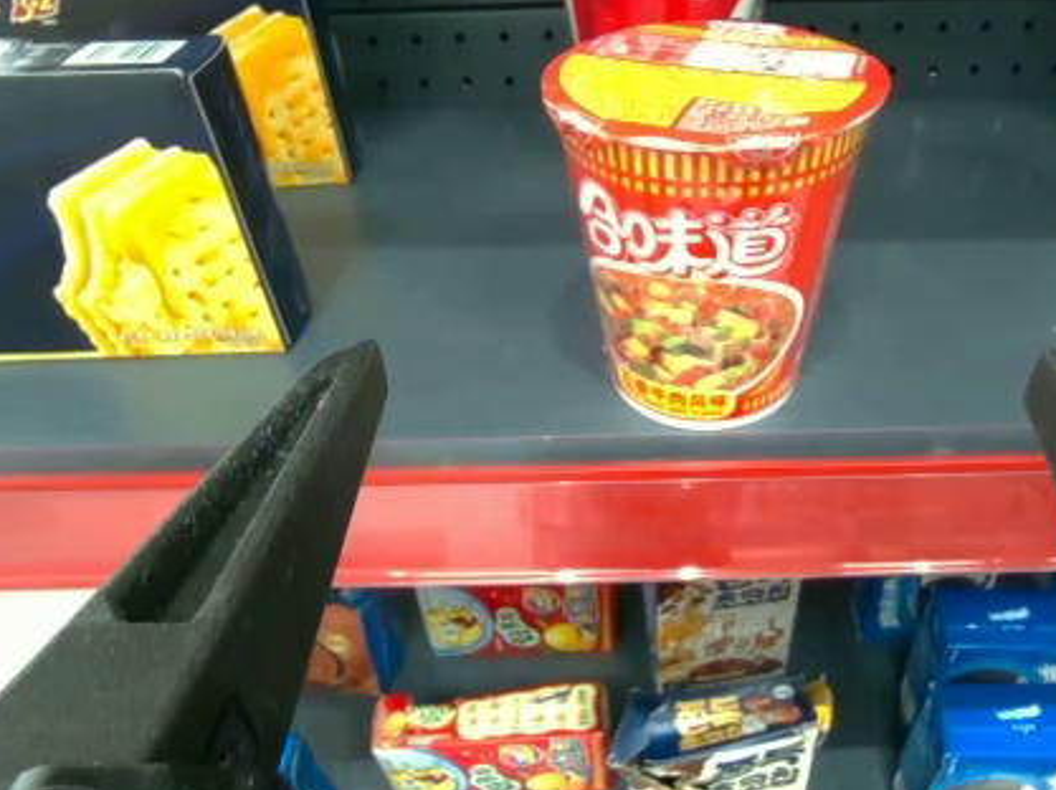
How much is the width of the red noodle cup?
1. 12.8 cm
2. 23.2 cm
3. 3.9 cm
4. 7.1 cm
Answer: 4. 7.1 cm
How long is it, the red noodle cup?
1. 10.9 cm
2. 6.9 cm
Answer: 1. 10.9 cm
